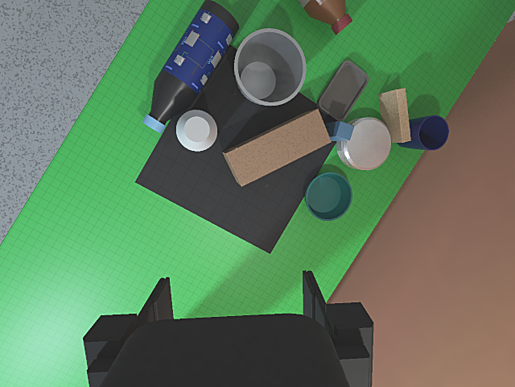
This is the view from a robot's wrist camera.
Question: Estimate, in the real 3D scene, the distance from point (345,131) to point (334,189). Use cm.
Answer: 11.7

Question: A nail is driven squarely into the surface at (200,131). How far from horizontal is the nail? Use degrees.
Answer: 90

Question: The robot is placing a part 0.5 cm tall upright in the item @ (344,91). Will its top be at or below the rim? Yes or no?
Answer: Yes.

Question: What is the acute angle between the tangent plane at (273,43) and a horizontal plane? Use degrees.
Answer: 81

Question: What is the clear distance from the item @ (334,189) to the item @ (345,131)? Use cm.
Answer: 5.0

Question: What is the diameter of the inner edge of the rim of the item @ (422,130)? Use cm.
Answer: 5.0

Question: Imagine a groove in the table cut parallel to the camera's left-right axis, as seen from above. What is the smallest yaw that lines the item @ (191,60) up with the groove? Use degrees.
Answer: 57

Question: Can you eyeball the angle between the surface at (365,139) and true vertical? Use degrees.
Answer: 90

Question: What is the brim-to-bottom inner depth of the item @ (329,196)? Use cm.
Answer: 2.3

